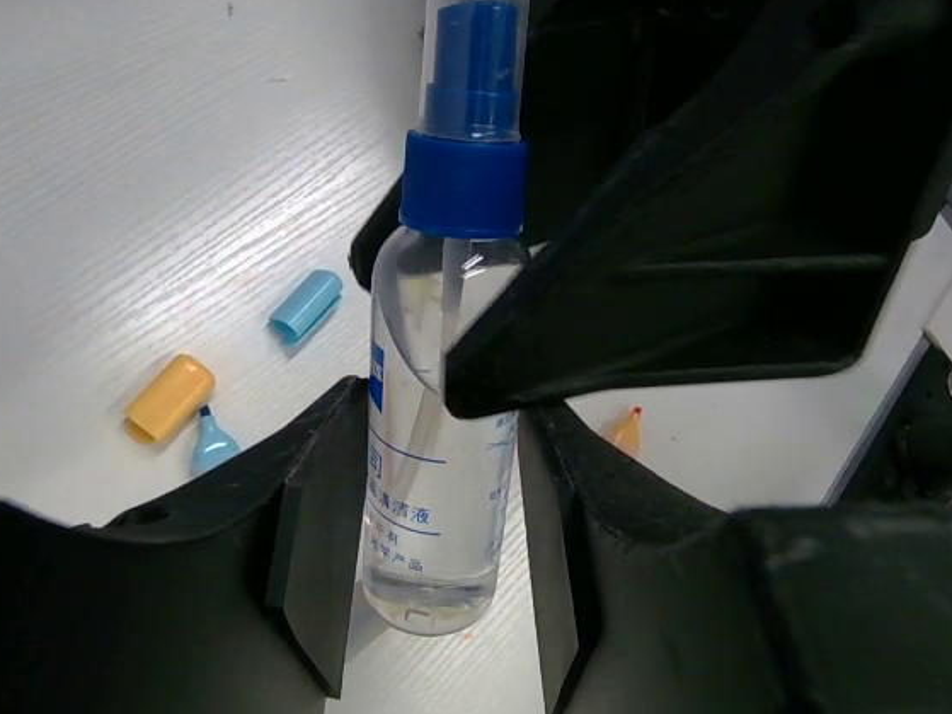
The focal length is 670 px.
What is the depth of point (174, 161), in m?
0.357
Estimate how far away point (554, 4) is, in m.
0.131
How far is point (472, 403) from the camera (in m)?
0.112
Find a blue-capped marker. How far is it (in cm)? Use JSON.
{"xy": [220, 443], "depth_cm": 32.5}
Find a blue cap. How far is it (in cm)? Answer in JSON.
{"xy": [307, 307], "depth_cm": 35.0}
